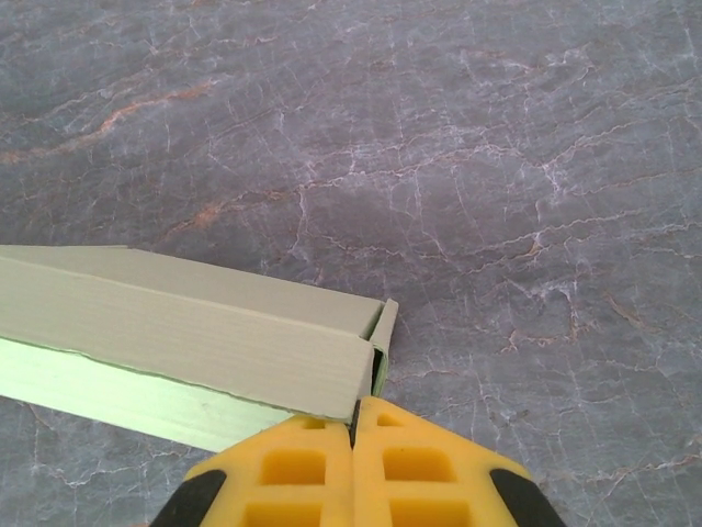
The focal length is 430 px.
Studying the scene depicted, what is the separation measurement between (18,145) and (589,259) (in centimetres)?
38.6

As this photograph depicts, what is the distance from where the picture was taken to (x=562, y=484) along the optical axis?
197mm

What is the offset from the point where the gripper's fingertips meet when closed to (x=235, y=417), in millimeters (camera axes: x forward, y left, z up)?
(7, 29, -2)

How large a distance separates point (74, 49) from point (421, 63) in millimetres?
270

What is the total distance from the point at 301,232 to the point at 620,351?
18.1 cm

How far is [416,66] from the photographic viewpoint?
0.286 m

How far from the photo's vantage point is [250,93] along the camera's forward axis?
0.295 metres

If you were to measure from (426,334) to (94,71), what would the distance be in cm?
31.1

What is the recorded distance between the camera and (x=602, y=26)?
0.911 feet

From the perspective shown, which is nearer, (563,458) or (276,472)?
(276,472)

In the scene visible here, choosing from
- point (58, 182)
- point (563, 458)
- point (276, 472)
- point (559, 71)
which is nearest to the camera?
point (276, 472)

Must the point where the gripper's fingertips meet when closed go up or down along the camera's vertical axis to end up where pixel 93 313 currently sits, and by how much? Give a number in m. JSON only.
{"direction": "up", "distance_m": 0.022}

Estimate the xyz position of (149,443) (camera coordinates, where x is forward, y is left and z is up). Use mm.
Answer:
(225, 109, -97)

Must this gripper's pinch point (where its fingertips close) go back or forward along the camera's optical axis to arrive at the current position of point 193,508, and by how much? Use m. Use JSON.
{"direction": "back", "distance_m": 0.039}

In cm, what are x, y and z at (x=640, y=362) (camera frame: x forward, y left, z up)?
(21.0, -14.0, -5.1)

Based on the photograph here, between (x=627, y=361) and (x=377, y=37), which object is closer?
(x=627, y=361)

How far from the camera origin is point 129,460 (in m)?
0.224

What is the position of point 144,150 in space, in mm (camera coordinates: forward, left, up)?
(291, 144, 74)

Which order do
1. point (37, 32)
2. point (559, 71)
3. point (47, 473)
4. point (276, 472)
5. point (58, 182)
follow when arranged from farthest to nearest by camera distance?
point (37, 32) → point (58, 182) → point (559, 71) → point (47, 473) → point (276, 472)

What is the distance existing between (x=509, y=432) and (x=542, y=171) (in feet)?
0.478

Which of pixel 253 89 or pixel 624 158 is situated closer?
pixel 624 158

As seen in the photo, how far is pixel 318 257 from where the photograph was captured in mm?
249

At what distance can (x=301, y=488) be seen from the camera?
0.059 meters

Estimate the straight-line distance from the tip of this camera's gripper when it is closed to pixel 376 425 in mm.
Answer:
16

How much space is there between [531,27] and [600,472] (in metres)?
0.268

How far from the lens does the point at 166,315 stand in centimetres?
10.9

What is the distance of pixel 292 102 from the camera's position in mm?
288
